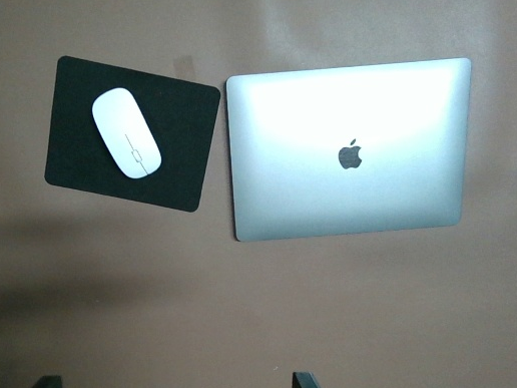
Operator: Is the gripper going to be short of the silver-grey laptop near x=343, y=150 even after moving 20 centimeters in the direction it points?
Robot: yep
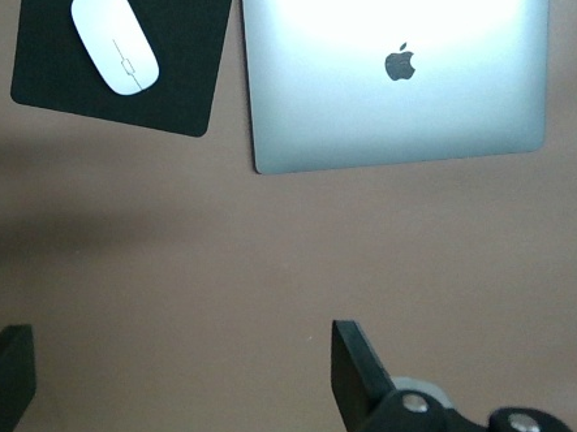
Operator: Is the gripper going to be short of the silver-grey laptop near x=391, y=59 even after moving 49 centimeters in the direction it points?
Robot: nope
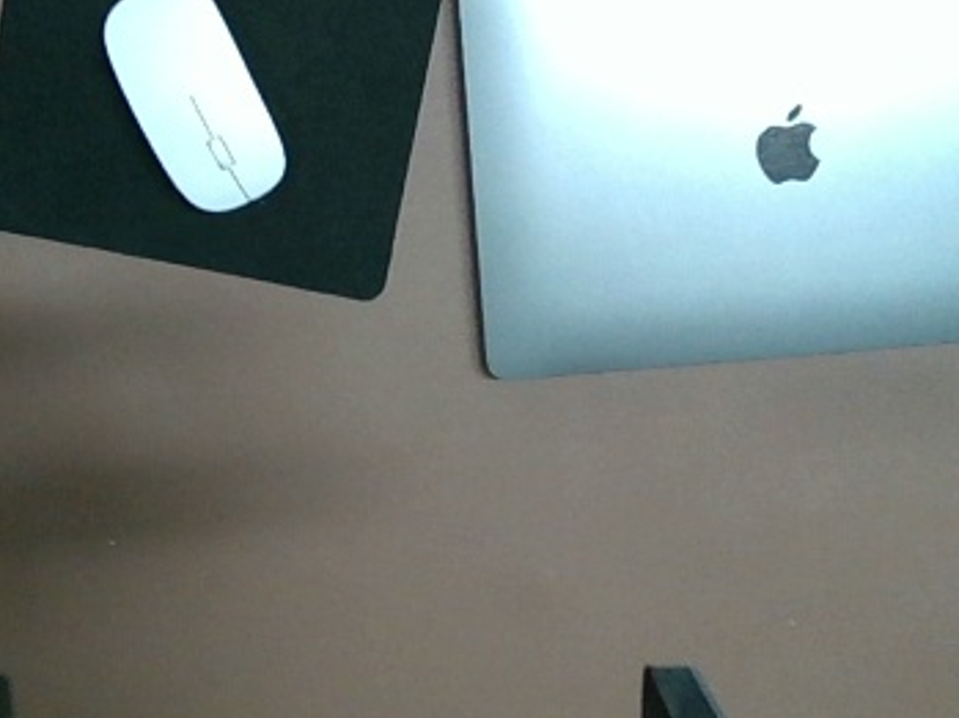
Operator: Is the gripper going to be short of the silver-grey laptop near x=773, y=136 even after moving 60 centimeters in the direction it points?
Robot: nope
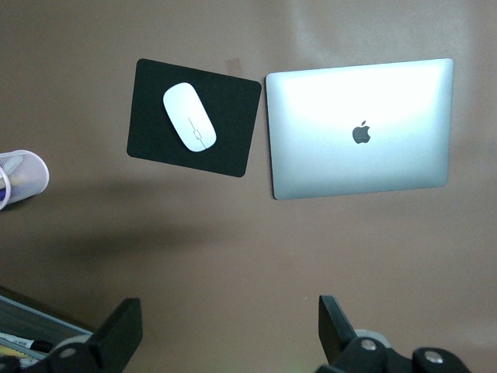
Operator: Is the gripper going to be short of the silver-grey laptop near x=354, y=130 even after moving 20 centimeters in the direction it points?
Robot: yep
